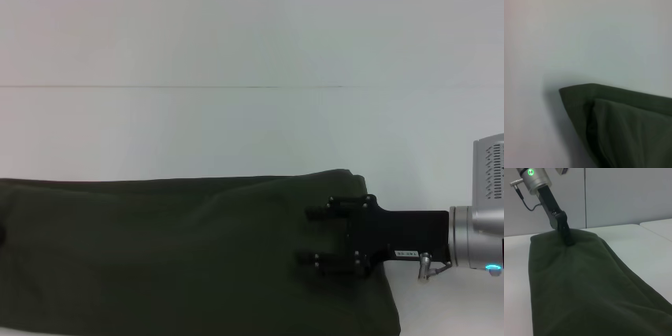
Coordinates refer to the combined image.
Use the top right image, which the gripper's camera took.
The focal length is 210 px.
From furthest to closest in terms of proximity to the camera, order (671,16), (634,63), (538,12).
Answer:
(671,16) > (634,63) > (538,12)

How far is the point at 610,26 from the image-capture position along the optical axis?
311mm

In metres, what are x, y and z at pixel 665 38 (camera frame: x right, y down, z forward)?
(0.128, -0.076, 0.361)

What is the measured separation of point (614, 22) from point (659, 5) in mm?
111

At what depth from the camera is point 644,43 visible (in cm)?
33.4

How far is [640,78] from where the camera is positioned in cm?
30.8

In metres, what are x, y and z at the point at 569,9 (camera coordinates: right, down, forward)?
(-0.024, -0.096, 0.277)

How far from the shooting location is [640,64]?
1.039 feet

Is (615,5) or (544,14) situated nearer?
(544,14)

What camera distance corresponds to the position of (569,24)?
0.895 feet

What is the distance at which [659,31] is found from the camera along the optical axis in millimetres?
359

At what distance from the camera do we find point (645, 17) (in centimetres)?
34.5

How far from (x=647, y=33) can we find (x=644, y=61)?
5.0 centimetres

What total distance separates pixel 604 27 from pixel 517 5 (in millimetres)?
121

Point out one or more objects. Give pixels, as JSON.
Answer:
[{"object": "shirt", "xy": [618, 118]}]

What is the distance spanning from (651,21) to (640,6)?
3.1 centimetres

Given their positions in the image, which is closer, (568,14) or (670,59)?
(568,14)

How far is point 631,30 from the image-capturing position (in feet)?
1.081
